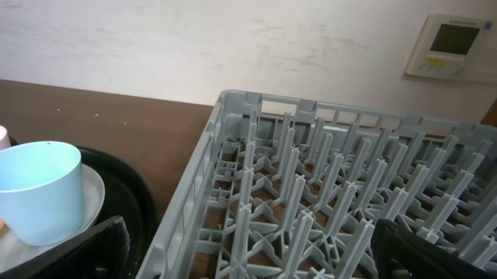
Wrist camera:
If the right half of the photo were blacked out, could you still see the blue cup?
yes
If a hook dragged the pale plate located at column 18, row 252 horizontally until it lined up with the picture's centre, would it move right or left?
right
